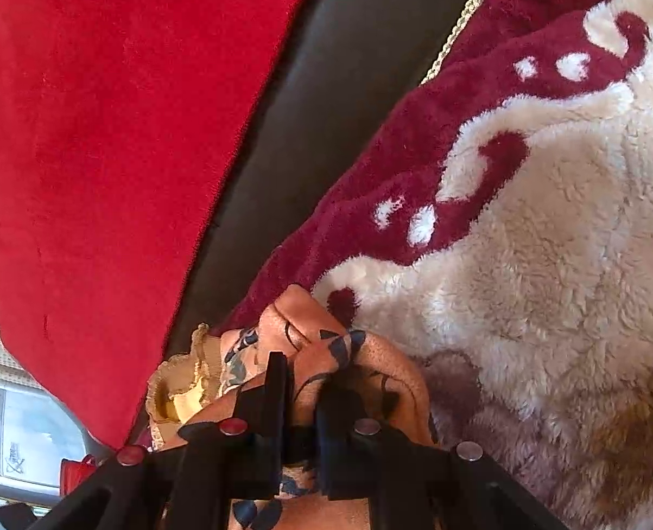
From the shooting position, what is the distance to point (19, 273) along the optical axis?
1.288 ft

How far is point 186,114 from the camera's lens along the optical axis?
208mm

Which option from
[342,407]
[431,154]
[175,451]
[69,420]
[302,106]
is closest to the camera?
[175,451]

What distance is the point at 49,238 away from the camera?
1.051 ft

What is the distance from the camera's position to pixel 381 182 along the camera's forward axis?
6.43 inches

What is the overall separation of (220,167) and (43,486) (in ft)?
5.302

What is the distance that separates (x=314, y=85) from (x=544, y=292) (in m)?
0.169

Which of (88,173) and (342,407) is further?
(88,173)

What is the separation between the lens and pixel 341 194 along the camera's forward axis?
0.611 feet

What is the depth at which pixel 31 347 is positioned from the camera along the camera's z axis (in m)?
0.536

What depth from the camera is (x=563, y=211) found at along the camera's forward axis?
8.5 centimetres

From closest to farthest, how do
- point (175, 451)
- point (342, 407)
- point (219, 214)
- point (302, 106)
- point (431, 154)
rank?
point (175, 451), point (342, 407), point (431, 154), point (302, 106), point (219, 214)

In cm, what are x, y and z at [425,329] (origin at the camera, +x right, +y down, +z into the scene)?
(3.6, 2.3, 11.7)

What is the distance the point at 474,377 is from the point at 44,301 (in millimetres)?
597

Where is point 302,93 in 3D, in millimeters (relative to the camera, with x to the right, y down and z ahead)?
(-13, -107, 187)

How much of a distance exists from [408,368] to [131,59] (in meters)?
0.279

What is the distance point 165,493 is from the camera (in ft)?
0.199

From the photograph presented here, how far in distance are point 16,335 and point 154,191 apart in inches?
28.35

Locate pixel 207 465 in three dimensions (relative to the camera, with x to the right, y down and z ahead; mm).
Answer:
(-26, 46, 62)

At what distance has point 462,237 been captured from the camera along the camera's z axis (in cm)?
11.5

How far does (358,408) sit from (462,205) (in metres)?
0.082

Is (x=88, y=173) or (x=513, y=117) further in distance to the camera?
(x=88, y=173)

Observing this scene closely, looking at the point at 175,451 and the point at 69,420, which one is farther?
the point at 69,420
